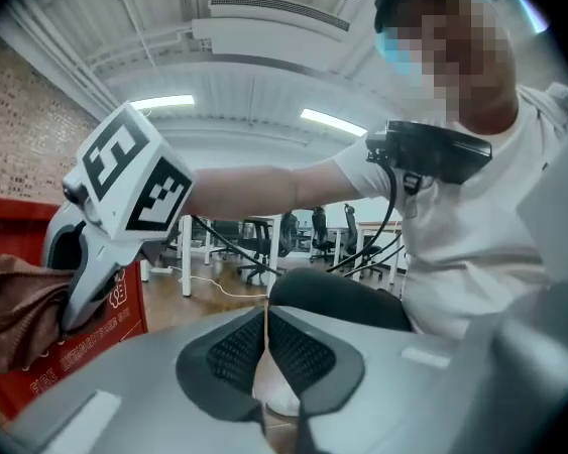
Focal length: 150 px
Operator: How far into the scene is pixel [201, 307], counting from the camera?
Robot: That's 764 mm.
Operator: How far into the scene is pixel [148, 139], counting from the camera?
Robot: That's 70 mm.
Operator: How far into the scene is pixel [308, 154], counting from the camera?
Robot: That's 3068 mm.
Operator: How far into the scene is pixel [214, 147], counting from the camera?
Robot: That's 2571 mm.
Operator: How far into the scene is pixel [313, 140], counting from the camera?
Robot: That's 2674 mm.
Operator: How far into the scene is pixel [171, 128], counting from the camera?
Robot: That's 1997 mm.
